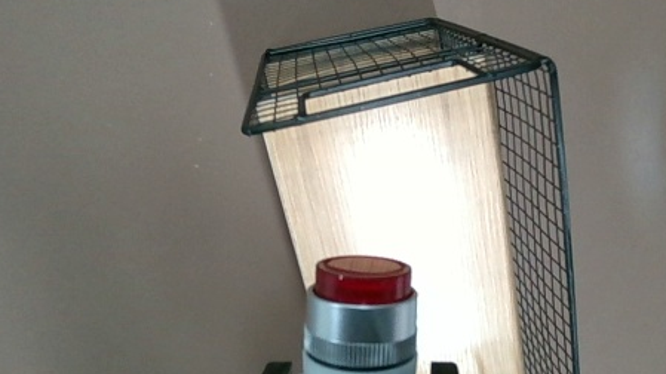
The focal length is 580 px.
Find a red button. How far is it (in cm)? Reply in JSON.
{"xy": [347, 279], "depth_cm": 13.4}
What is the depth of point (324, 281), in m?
0.137
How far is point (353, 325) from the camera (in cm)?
13.1
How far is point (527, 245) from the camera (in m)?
0.398
